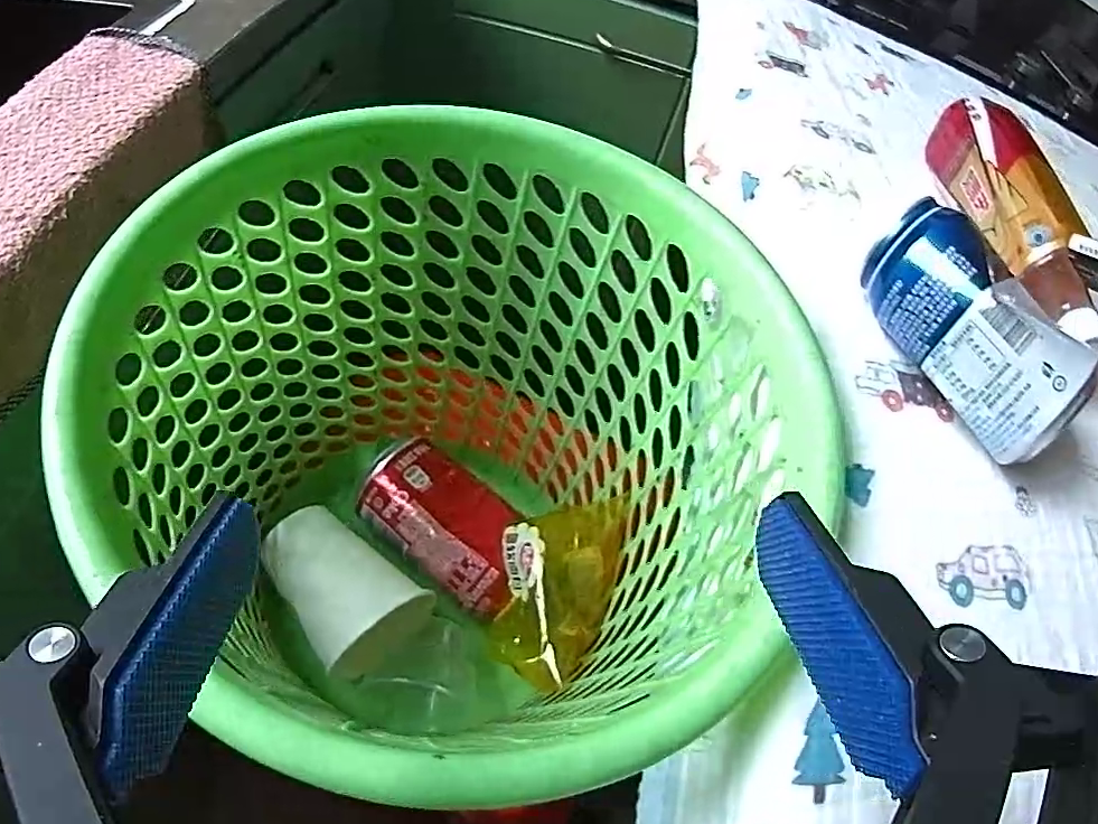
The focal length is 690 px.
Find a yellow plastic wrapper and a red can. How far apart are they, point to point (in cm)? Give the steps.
Yellow plastic wrapper: at (569, 590), depth ~ 33.2 cm
Red can: at (441, 524), depth ~ 36.4 cm
Difference in the image plane ~ 7.2 cm
Depth difference = 36.4 - 33.2 = 3.2 cm
Distance = sqrt(difference in the image plane**2 + depth difference**2) = sqrt(7.2**2 + 3.2**2) = 7.9 cm
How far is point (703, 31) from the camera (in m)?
0.534
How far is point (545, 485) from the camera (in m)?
0.425
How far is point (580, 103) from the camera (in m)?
0.722
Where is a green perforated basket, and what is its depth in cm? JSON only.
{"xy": [392, 149], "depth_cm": 30.0}
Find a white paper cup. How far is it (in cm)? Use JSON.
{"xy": [348, 590], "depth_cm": 32.8}
